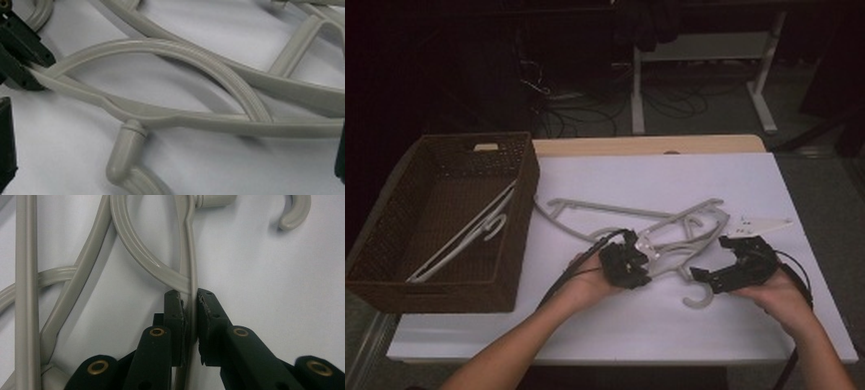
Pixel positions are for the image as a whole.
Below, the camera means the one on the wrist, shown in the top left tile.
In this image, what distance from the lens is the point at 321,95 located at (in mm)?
164

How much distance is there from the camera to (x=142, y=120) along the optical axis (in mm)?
167

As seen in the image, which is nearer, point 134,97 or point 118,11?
point 134,97

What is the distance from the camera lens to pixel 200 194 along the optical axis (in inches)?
6.20

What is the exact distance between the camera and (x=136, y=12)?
0.210 m

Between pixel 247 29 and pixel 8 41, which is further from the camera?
pixel 247 29

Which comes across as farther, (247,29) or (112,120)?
(247,29)

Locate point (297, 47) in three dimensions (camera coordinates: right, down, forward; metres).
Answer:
(0.066, -0.027, 0.181)

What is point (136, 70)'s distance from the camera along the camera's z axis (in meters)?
0.197

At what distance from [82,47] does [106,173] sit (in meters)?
0.089

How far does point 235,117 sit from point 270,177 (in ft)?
0.106

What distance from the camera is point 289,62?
177 mm

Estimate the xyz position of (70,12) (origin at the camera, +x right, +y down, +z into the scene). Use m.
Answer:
(-0.073, -0.060, 0.225)

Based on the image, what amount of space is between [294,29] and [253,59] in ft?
0.118

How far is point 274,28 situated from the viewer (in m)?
0.210

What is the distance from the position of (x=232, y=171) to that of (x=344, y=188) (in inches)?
1.94

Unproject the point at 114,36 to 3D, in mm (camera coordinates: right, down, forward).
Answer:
(-38, -40, 212)

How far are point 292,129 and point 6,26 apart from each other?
160 millimetres

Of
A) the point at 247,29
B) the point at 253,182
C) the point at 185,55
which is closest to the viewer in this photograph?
the point at 253,182

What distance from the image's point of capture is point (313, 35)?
0.609 ft

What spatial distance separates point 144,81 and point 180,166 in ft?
0.184

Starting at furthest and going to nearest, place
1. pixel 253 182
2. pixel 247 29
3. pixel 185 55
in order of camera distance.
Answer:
pixel 247 29, pixel 185 55, pixel 253 182

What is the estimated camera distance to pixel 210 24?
0.214 meters
